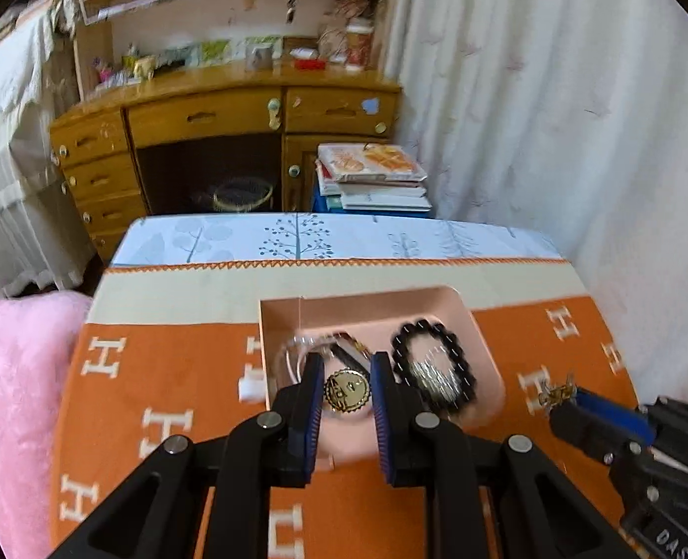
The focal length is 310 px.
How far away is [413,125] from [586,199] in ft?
1.885

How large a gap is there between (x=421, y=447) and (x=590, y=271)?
47.3 cm

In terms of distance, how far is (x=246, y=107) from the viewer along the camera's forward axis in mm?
745

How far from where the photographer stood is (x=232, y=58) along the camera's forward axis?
99.6 centimetres

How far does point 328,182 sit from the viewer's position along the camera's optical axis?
0.716m

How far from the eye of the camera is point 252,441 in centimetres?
7.0

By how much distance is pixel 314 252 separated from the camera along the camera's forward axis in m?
0.348

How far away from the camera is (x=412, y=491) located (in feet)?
0.615

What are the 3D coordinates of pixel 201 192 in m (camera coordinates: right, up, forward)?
(-0.584, 0.359, 1.120)

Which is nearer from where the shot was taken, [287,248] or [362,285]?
[362,285]

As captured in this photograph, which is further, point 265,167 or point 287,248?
point 265,167

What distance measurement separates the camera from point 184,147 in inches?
41.04

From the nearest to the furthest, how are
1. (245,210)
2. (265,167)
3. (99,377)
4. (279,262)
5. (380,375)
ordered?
(380,375), (99,377), (279,262), (245,210), (265,167)

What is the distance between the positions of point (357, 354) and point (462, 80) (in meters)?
0.701

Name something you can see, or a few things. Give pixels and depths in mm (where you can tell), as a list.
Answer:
- black bead bracelet (453,350)
- orange blanket (156,397): 211 mm
- round gold brooch (346,389): 120 mm

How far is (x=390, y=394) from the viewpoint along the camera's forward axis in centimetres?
9.2

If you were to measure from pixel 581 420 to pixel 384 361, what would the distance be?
0.099 meters

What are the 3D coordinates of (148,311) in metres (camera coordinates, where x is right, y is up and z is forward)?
(-0.200, -0.031, 0.265)
